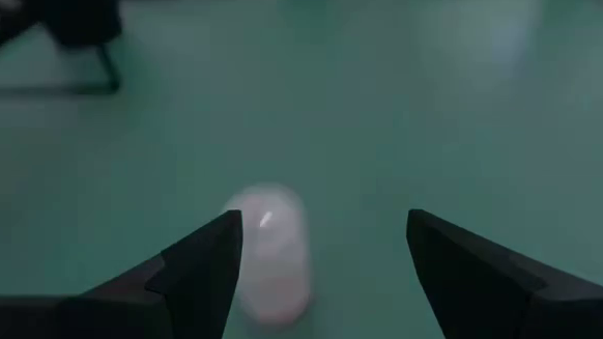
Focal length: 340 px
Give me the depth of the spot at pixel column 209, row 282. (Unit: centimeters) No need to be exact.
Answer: Approx. 8 cm.
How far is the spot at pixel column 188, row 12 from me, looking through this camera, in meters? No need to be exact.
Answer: Approx. 0.46 m.
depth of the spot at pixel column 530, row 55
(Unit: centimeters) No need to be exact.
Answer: Approx. 32 cm.
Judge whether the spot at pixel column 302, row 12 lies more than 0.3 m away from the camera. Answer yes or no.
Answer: Yes.
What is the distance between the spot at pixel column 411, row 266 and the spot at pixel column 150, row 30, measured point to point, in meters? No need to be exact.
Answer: Approx. 0.42 m.
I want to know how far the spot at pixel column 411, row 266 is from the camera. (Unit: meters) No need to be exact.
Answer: Approx. 0.17 m.
